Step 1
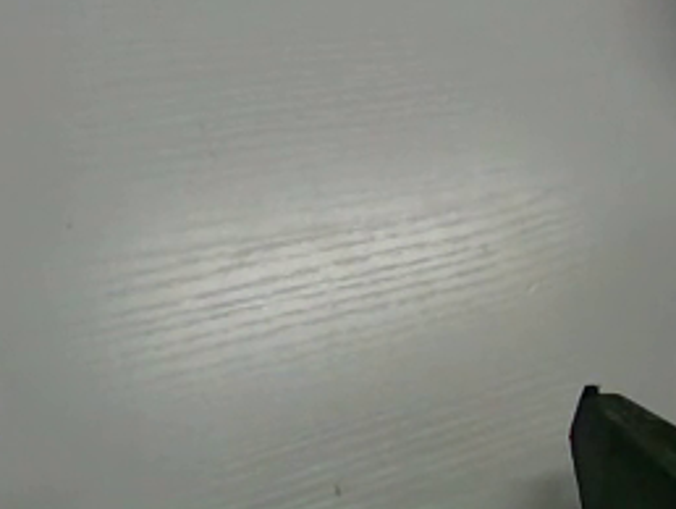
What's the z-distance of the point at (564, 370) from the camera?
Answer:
40.9 cm
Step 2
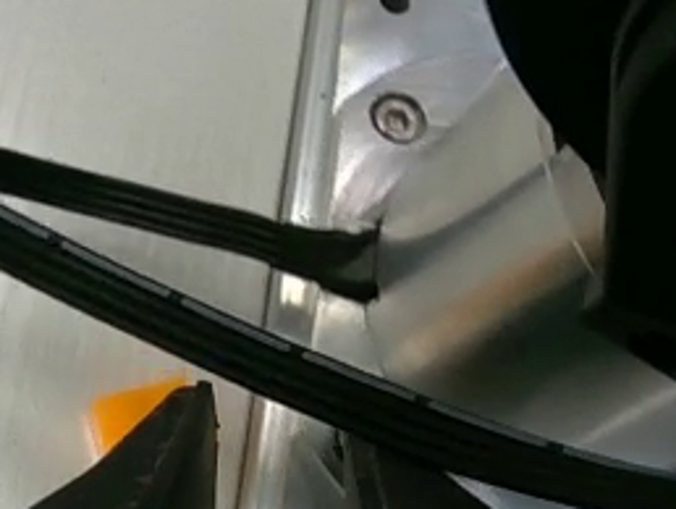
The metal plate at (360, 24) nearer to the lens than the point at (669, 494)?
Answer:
no
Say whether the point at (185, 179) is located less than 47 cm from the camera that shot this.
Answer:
yes
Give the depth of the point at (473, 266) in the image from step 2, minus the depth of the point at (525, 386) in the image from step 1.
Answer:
-26.5 cm
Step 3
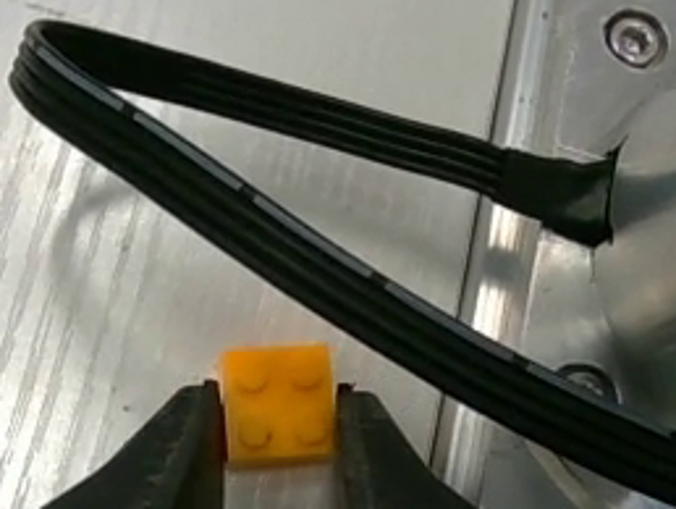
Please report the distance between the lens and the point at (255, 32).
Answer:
17.3 cm
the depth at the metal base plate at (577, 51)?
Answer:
16.5 cm
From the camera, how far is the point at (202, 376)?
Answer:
15.4 cm
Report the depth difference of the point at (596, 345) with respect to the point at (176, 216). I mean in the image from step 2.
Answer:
-4.2 cm
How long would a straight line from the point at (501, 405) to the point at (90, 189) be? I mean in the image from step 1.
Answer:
17.4 cm
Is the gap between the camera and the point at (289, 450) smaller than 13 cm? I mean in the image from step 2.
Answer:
no
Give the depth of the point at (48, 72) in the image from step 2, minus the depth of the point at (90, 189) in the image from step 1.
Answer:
-16.2 cm
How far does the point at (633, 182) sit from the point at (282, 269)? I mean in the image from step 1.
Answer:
16.1 cm
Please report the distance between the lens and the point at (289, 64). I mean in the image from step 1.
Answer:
38.4 cm
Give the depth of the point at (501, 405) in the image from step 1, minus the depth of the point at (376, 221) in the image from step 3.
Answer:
23.1 cm
